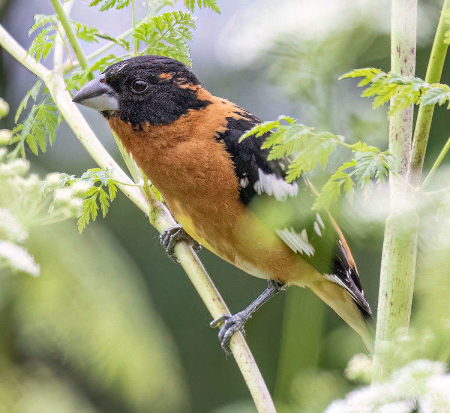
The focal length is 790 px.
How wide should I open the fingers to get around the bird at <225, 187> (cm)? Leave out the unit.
6.8

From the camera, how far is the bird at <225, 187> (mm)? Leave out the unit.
345

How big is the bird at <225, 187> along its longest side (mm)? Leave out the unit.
170

